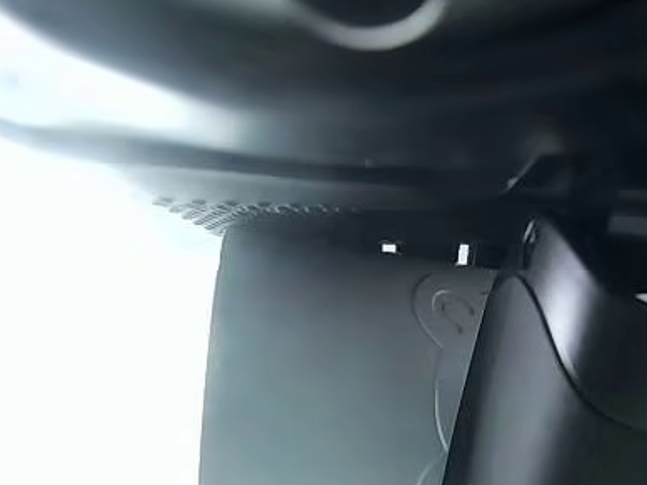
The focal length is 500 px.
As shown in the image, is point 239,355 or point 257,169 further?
point 239,355

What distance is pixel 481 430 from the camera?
0.223 ft

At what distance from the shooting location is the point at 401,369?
0.088 m

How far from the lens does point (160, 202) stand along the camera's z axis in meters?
0.082

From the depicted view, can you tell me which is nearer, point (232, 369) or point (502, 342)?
point (502, 342)

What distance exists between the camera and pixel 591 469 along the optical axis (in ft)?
0.177

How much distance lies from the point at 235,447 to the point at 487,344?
0.161 ft

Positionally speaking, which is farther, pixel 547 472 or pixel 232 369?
pixel 232 369

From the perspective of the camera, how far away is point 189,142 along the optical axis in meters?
0.067

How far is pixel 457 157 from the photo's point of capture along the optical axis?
5.8cm

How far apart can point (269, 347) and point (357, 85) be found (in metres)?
0.050

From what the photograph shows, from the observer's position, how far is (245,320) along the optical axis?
0.090 metres

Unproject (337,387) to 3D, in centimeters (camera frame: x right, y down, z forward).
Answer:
(0.2, 2.6, 8.8)

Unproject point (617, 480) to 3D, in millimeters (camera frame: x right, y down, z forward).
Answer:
(35, 28, 53)

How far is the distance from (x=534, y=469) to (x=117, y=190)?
68mm

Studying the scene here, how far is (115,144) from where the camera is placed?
0.231ft

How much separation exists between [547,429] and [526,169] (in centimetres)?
3.2

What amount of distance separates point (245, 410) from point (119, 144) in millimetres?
47

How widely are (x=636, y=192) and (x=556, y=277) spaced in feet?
0.046

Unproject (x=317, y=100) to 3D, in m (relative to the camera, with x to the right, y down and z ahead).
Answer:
(0.000, -0.015, 0.057)

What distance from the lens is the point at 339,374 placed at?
8.8 centimetres
